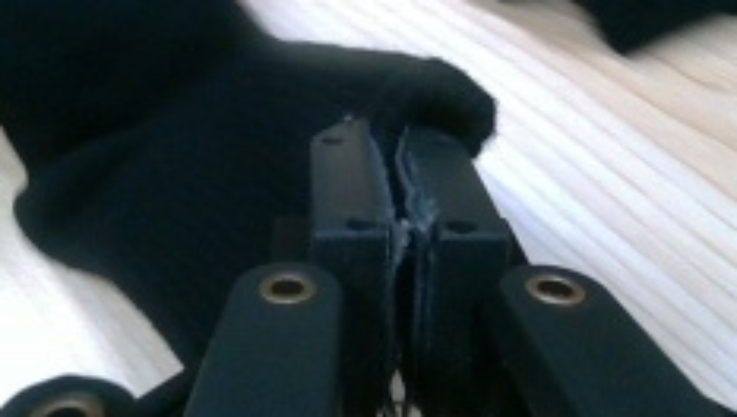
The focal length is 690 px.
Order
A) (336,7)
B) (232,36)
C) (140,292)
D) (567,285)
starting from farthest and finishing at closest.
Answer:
(336,7) > (232,36) > (140,292) > (567,285)

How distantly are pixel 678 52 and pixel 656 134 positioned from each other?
0.03m

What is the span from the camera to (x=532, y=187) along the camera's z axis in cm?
19.4

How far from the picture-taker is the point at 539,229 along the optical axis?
0.19m

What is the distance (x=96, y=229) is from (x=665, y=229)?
150 millimetres

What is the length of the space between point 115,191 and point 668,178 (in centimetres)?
15.0

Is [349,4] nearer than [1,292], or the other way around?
[1,292]

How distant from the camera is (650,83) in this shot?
208mm

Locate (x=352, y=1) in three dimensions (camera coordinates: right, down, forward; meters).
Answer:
(-0.006, -0.070, 0.227)

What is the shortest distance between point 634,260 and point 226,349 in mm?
146

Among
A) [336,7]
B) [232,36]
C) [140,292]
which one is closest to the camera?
[140,292]

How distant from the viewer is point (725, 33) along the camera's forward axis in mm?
215

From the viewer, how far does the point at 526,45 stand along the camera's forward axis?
21.5cm

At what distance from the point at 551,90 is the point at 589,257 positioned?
0.175 feet

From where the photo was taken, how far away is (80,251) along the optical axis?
0.18 m

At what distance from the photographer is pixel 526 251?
0.19 meters

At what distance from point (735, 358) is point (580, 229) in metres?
0.04

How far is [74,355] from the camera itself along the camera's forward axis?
176 millimetres

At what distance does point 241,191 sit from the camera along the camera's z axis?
15.9cm

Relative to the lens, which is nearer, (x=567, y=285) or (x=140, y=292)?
(x=567, y=285)

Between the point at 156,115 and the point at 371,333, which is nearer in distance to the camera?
the point at 371,333

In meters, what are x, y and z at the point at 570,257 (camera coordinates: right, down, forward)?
(0.052, 0.012, 0.185)

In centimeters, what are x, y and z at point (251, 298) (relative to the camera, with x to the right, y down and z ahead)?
(-1.2, 0.9, 7.0)
